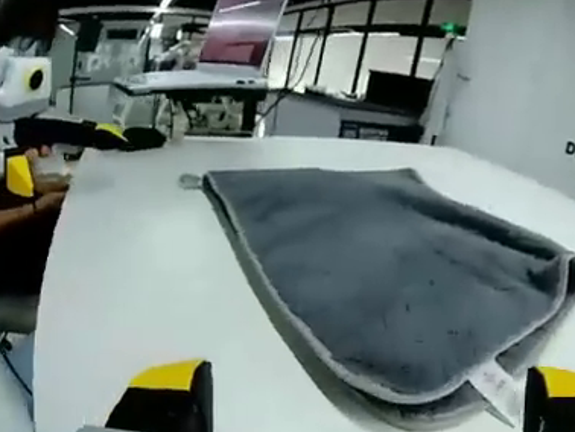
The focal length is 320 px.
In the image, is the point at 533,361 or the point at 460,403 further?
the point at 533,361

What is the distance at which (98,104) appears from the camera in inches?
101.92

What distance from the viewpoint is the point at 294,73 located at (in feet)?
18.938

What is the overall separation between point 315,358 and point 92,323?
142mm

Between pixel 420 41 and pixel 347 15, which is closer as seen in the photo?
pixel 420 41

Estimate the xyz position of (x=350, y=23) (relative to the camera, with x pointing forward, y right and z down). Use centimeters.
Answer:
(445.2, 85.6, -311.2)

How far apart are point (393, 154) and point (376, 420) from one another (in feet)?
2.396

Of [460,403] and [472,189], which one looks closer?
[460,403]

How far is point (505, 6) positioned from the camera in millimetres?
1913

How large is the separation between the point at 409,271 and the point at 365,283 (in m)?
0.046

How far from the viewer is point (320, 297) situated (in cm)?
20.4

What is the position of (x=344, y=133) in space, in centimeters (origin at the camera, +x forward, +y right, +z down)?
(236.8, 41.9, -63.4)

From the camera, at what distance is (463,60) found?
91.85 inches

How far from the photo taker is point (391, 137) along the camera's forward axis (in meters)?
2.588

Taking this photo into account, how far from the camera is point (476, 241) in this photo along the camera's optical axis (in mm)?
305

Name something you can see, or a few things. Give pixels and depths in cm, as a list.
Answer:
- small white tag [496, 388]: 14.2 cm
- towel [390, 277]: 23.0 cm

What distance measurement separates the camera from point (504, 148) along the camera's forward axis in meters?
2.252

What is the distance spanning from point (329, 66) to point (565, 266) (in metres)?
5.418
